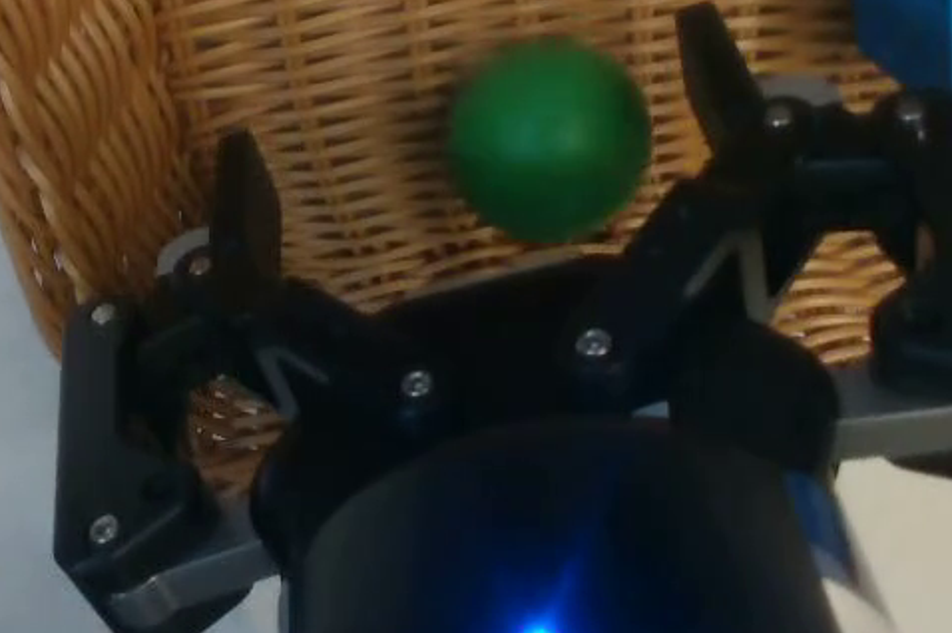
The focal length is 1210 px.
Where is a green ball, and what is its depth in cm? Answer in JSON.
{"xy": [548, 128], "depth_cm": 25.0}
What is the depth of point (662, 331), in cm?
13.8
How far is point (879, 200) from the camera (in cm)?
17.1
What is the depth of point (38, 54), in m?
0.241
